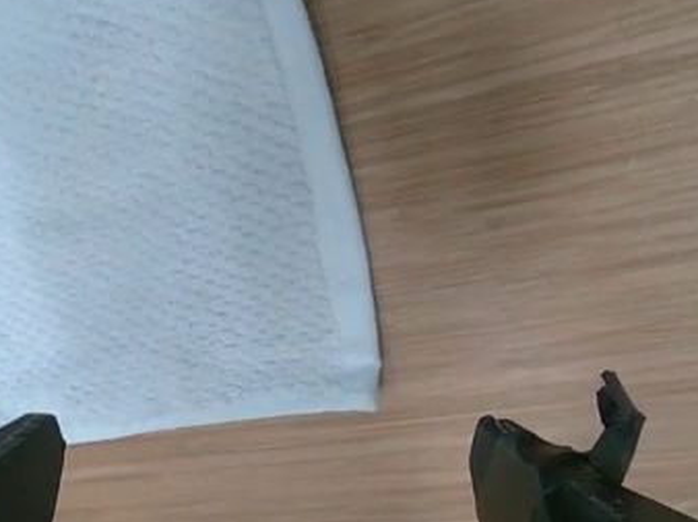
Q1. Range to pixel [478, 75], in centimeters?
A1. 20.4 centimeters

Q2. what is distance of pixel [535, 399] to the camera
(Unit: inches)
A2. 8.9 inches

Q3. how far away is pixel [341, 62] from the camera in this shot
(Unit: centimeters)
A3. 21.1 centimeters

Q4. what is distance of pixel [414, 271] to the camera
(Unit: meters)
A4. 0.223 meters

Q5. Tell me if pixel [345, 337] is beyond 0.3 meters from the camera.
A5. nope

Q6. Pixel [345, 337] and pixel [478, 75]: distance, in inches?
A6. 3.1 inches

